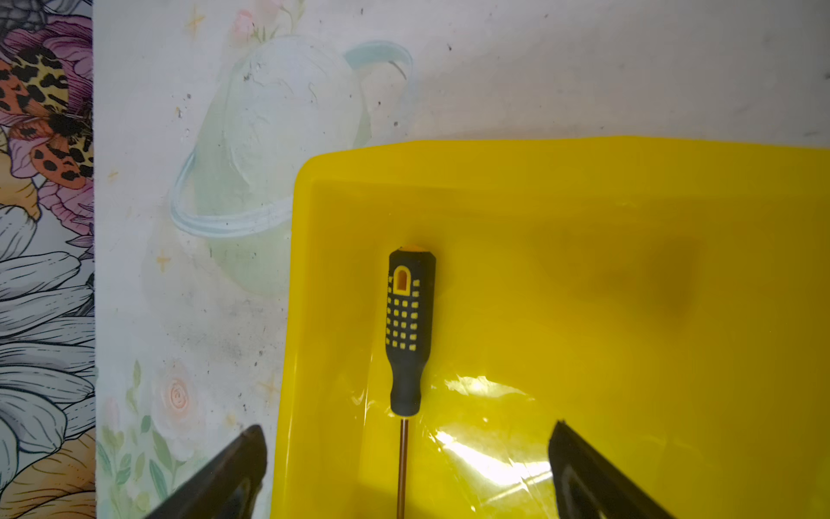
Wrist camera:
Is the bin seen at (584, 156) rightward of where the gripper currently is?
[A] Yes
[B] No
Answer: [A] Yes
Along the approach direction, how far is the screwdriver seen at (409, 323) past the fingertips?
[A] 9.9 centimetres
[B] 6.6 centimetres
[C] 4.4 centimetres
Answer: [B] 6.6 centimetres
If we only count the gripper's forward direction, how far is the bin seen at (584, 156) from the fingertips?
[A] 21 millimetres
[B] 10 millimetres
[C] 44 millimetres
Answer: [C] 44 millimetres
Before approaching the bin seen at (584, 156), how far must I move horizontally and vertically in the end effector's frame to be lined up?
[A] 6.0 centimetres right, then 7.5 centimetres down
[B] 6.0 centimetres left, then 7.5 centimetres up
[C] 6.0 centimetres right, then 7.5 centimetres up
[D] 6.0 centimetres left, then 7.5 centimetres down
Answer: [C] 6.0 centimetres right, then 7.5 centimetres up
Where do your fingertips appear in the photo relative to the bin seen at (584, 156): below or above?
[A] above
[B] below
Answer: [B] below
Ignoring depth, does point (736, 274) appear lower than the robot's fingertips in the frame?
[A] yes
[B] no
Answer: [B] no
